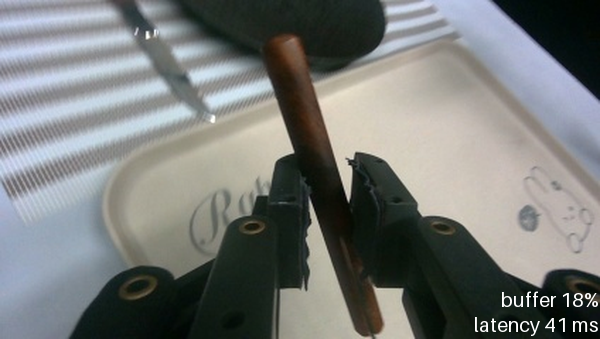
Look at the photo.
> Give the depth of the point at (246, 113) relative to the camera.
0.191 metres.
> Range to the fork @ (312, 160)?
0.090 metres.
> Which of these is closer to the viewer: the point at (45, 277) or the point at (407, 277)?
The point at (407, 277).
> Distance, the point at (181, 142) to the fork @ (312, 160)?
0.106 metres.
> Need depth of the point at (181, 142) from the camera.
0.169 metres.
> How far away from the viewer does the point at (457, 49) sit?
0.341 metres.
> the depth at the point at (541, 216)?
0.267 metres.
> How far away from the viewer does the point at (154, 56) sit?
0.200 metres.
